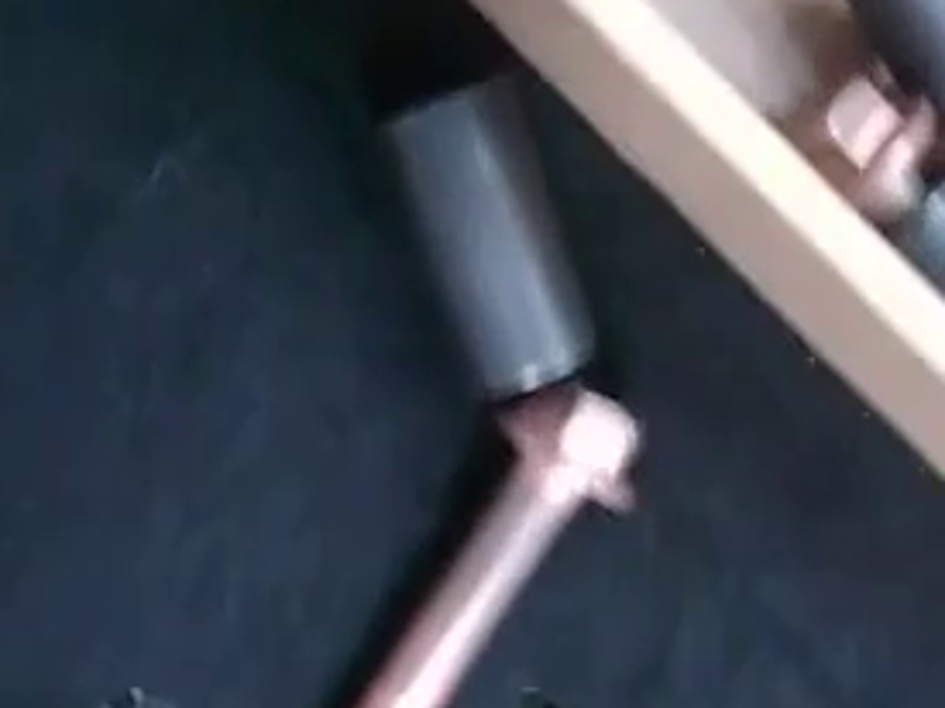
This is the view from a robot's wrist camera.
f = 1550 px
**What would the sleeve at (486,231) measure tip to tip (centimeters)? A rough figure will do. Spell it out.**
Four centimetres.

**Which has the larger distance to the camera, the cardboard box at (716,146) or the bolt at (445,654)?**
The bolt.

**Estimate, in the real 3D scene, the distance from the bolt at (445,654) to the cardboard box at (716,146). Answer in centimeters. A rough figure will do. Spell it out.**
Eight centimetres.

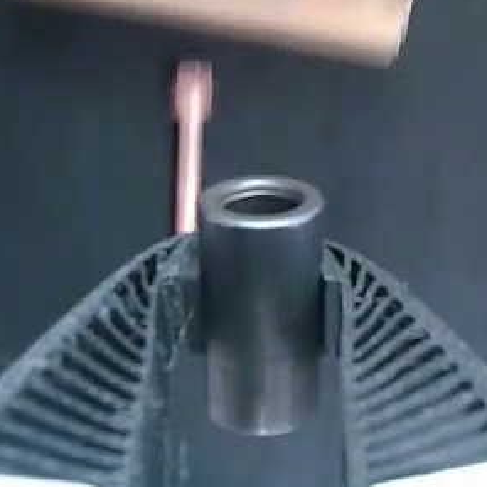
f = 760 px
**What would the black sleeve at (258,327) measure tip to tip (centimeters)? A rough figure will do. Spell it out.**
Four centimetres.

